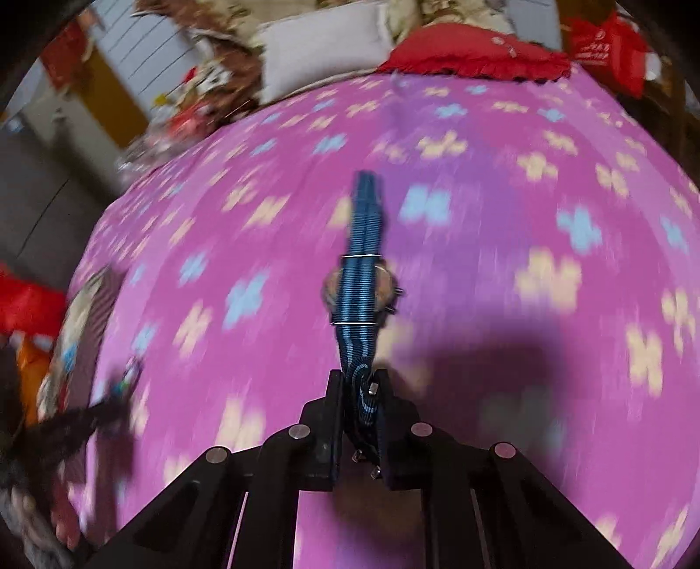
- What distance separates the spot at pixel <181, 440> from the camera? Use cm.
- The depth is 14.7 centimetres.
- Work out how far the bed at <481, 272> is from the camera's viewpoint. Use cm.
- About 13.8 centimetres.
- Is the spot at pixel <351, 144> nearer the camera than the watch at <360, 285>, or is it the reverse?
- Going with the watch at <360, 285>.
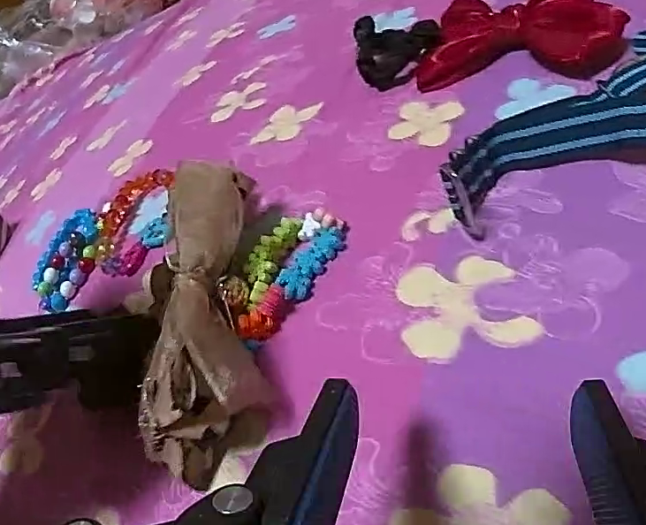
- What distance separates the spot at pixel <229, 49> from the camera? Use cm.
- The depth is 44.6 centimetres.
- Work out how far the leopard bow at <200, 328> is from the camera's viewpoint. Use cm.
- About 17.9 centimetres.
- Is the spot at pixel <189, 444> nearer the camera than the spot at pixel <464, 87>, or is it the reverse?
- Going with the spot at pixel <189, 444>.
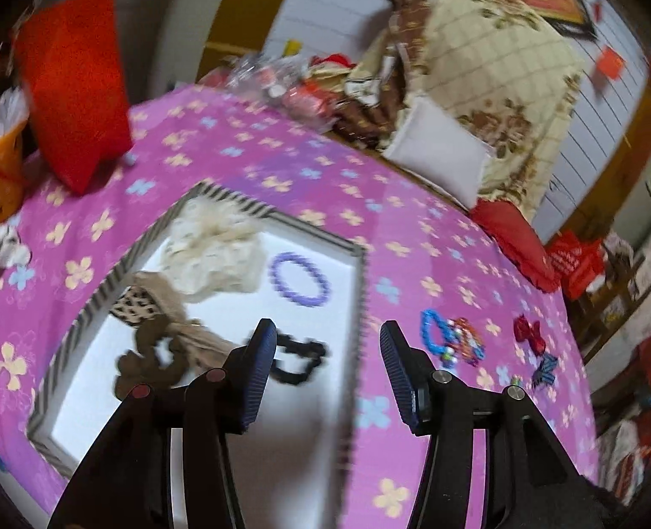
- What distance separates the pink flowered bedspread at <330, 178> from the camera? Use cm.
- The depth is 49.0 centimetres.
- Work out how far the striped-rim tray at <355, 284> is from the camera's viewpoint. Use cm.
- About 29.7 centimetres.
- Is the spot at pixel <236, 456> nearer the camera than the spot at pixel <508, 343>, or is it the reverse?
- Going with the spot at pixel <236, 456>.
